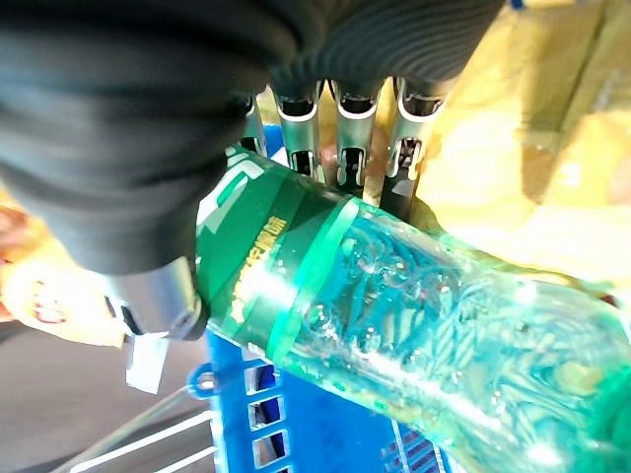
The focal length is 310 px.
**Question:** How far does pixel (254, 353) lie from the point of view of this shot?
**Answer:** approx. 10.0 centimeters

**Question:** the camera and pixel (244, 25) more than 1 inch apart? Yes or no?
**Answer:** yes

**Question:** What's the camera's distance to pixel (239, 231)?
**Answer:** approx. 9.7 centimeters

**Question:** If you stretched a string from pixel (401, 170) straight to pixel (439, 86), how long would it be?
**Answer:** approx. 4.2 centimeters

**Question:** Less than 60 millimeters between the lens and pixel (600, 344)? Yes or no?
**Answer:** no

